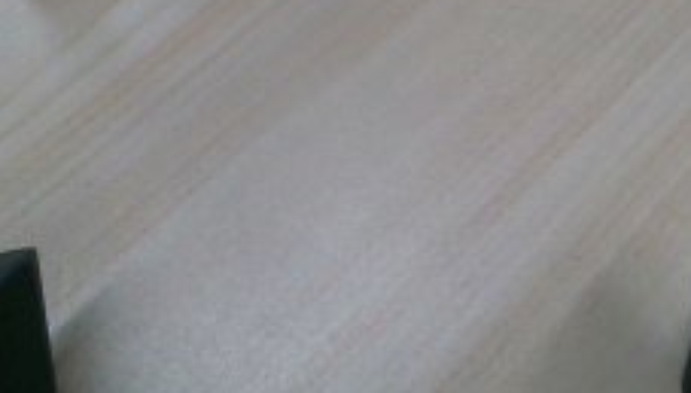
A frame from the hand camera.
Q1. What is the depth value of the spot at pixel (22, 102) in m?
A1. 0.157 meters

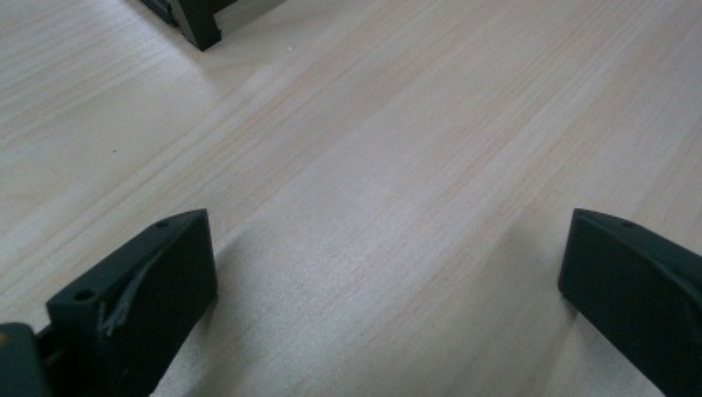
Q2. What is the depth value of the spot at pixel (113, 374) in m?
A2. 0.063 meters

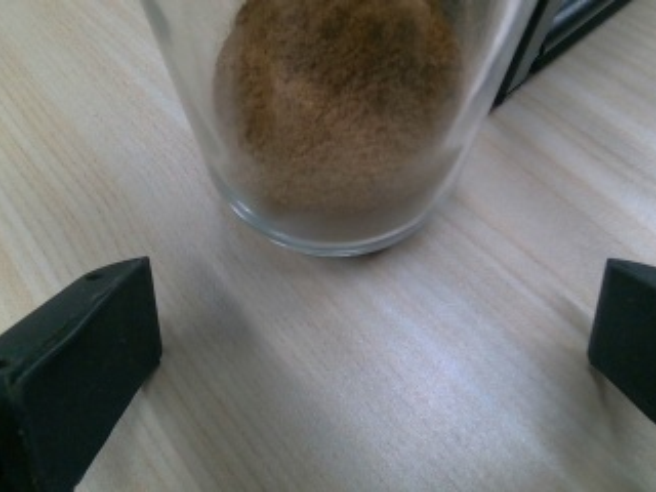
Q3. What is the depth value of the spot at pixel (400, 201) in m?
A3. 0.115 meters

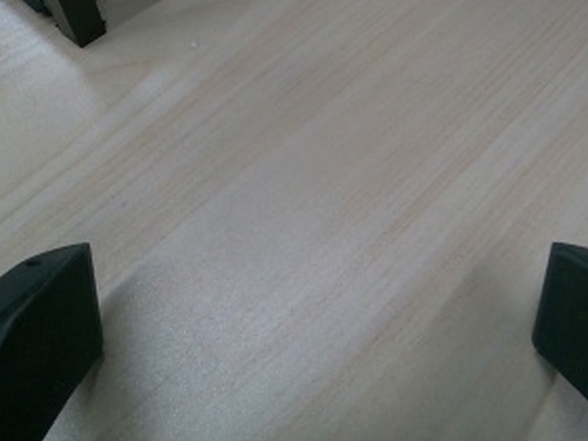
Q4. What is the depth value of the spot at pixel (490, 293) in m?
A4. 0.135 meters

